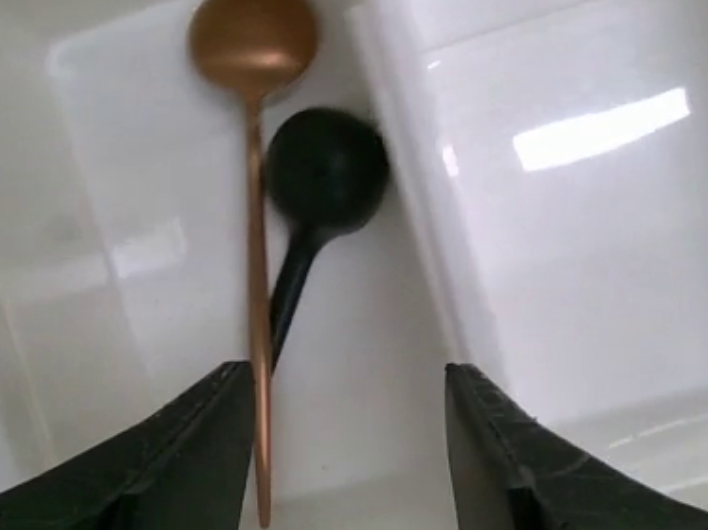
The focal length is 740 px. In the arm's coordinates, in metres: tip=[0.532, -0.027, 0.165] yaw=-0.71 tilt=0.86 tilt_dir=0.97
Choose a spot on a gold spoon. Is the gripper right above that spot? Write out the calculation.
Gold spoon: pixel (256, 33)
Spot straight below the gripper: (400, 326)
Gap right in the picture ≈ -0.049 m
Gap up in the picture ≈ 0.107 m
Picture right, in the arm's axes = (cos(yaw), sin(yaw)) = (cos(-0.71), sin(-0.71)) = (0.758, -0.652)
Picture up, in the arm's axes = (-sin(yaw), cos(yaw)) = (0.652, 0.758)
Move = gap right × picture right + gap up × picture up = -0.049 × (0.758, -0.652) + 0.107 × (0.652, 0.758) = (0.033, 0.113) m
Target = tip + move = (0.532, -0.027) + (0.033, 0.113) = (0.565, 0.086) m
Distance to move = √(0.033² + 0.113²) = 0.118 m
Lined up (within 0.02 m)? 0.118 ≥ 0.02, so no
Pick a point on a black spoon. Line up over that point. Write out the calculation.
Black spoon: pixel (326, 159)
Spot straight below the gripper: (400, 326)
Gap right in the picture ≈ -0.024 m
Gap up in the picture ≈ 0.060 m
Picture right, in the arm's axes = (cos(yaw), sin(yaw)) = (cos(-0.71), sin(-0.71)) = (0.758, -0.652)
Picture up, in the arm's axes = (-sin(yaw), cos(yaw)) = (0.652, 0.758)
Move = gap right × picture right + gap up × picture up = -0.024 × (0.758, -0.652) + 0.060 × (0.652, 0.758) = (0.021, 0.061) m
Target = tip + move = (0.532, -0.027) + (0.021, 0.061) = (0.553, 0.034) m
Distance to move = √(0.021² + 0.061²) = 0.065 m
Already lined up (within 0.02 m)? 0.065 ≥ 0.02, so no
